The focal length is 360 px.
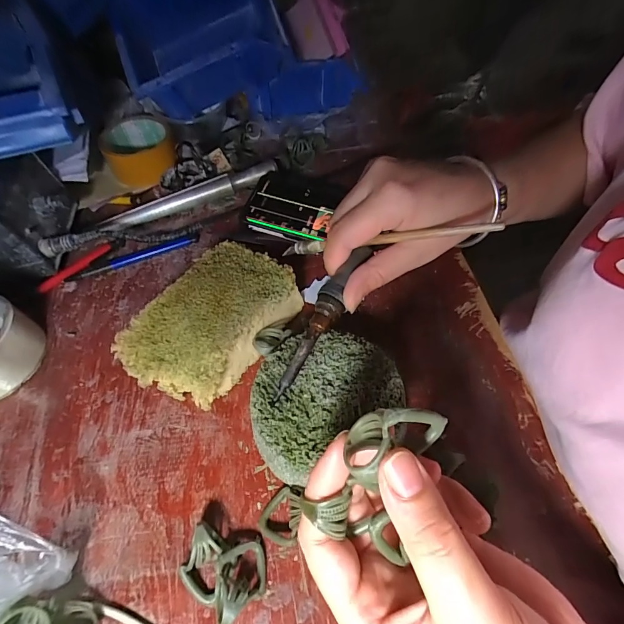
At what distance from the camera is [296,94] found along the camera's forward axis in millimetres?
510

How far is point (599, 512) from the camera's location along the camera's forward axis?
17.9cm

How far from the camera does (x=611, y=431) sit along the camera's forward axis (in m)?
0.17

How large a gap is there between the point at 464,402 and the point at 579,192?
212mm

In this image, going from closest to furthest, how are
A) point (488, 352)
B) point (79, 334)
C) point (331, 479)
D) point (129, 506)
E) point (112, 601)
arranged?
point (331, 479) < point (112, 601) < point (129, 506) < point (488, 352) < point (79, 334)

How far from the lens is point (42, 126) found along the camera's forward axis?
31.8cm

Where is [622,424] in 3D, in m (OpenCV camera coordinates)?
(0.148, 0.054, 0.170)

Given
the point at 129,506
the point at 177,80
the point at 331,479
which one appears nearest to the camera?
the point at 331,479

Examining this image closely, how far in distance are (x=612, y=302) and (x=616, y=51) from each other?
2185 millimetres

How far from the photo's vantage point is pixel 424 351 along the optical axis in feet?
0.96

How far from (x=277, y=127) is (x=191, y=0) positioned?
0.740ft

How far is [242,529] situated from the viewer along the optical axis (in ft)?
0.76

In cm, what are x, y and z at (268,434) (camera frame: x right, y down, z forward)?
(-2.7, 7.7, 22.4)

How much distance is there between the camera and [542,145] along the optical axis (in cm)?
31.9

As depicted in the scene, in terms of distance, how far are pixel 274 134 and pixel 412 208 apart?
333 mm

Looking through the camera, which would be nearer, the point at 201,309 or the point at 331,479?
the point at 331,479

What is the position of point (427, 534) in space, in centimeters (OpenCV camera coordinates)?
(3.8, 7.4, 11.8)

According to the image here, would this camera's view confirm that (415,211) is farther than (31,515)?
No

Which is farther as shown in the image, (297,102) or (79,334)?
(297,102)

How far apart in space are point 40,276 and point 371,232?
13.15 inches

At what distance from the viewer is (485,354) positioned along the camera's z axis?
0.957ft

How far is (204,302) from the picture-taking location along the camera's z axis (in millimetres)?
287

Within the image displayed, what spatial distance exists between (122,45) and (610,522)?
0.55 meters
